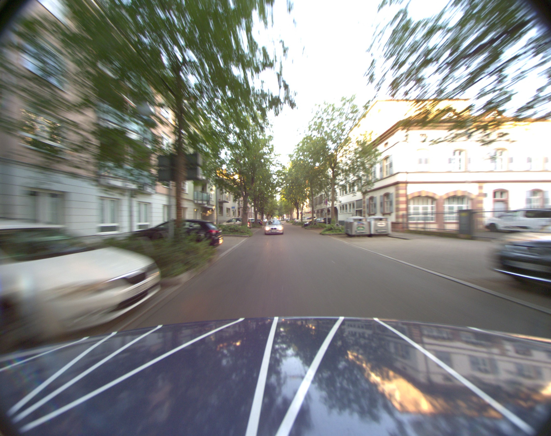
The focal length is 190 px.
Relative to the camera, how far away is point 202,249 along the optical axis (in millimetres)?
6820

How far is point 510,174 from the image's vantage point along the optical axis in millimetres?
17048

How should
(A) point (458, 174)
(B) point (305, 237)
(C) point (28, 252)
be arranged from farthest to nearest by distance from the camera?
1. (A) point (458, 174)
2. (B) point (305, 237)
3. (C) point (28, 252)

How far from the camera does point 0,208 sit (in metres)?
6.28

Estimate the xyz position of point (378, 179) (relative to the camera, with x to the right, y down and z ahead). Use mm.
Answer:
(10866, -4337, 20549)

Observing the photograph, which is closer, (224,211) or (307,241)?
(307,241)

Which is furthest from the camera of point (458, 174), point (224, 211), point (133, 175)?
point (224, 211)

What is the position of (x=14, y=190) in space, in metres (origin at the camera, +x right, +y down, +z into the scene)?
(-8.98, -1.02, 6.62)

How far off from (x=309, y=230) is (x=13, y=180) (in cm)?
2203

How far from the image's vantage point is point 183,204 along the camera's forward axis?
740 inches

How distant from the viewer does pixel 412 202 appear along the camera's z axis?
57.1 feet

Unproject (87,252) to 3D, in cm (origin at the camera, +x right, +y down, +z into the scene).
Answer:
(-362, 62, 372)

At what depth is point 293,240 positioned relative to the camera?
1369 centimetres

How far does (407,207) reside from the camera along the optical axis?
17.0 meters

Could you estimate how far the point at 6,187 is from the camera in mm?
6369

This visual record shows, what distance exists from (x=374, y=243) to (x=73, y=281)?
13168 millimetres

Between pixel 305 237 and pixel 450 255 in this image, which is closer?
pixel 450 255

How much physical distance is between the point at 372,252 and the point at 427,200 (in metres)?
13.2

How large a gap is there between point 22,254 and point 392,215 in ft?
69.6

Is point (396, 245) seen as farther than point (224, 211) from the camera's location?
No

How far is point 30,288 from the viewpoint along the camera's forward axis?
234 centimetres

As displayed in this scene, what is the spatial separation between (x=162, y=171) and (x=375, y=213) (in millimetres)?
20472

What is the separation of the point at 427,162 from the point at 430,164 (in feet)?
1.19
